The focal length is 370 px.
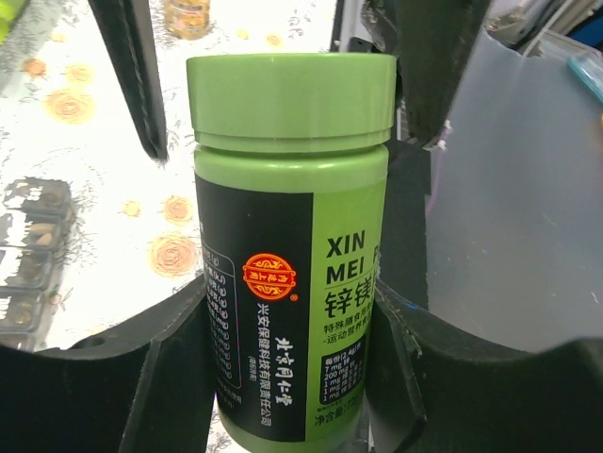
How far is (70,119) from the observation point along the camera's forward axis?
0.33 metres

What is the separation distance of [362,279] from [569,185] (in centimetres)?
54.0

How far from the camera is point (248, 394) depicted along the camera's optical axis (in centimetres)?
9.8

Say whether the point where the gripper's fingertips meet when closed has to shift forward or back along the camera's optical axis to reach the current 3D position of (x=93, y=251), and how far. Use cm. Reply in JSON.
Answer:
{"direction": "forward", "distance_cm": 14.0}

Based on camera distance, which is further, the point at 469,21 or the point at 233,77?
the point at 469,21

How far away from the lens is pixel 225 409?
110 millimetres

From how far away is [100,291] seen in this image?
0.28 metres

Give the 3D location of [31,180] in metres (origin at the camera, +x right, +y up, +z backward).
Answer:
(-0.199, 0.037, -0.277)

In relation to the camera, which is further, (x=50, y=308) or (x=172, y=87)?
(x=172, y=87)

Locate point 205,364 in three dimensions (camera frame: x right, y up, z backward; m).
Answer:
(-0.027, -0.041, -0.112)

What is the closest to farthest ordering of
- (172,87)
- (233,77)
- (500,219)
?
(233,77) → (172,87) → (500,219)

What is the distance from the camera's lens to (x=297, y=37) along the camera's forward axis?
464 millimetres

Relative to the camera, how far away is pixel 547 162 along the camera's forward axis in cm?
49.8

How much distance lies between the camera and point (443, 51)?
4.10 inches

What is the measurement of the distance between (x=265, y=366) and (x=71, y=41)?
1.362 feet

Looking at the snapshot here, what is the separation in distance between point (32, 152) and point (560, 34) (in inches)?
32.47

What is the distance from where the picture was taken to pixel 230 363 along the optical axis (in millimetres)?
98

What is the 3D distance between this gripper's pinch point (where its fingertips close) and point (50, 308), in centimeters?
21.4

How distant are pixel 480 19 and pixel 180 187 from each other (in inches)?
11.14

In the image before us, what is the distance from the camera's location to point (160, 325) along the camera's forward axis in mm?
86

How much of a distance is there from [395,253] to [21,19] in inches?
17.18

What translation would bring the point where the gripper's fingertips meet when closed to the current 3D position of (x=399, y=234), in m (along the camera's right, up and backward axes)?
(0.110, 0.013, -0.228)

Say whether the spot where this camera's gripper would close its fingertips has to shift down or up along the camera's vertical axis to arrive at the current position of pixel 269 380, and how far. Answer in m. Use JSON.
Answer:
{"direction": "down", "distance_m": 0.020}

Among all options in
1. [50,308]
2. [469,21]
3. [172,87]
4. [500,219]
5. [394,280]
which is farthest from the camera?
[500,219]

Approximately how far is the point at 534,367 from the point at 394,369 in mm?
49

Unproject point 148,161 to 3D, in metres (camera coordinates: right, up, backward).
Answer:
(-0.133, 0.062, -0.335)
